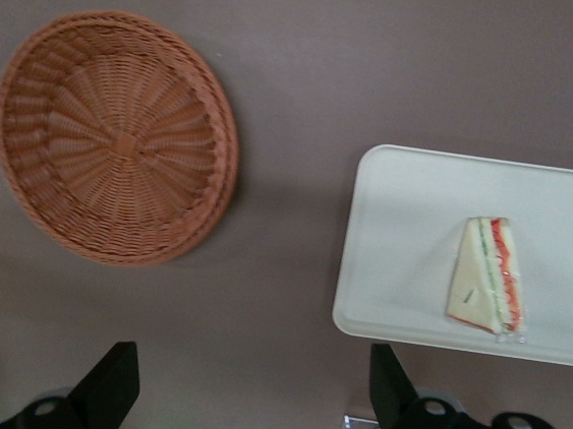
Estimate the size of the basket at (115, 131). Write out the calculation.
Actual span ≈ 28.5 cm
Edges: (18, 51), (214, 224)
Span in the image = √((214 − 18)² + (224 − 51)²) = 261 px
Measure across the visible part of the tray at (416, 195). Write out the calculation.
Actual span ≈ 26.7 cm
Edges: (468, 350), (494, 159)
Span in the image = √((494 − 468)² + (350 − 159)²) = 193 px
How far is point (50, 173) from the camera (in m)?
0.508
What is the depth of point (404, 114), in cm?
47.7
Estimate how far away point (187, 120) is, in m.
0.481
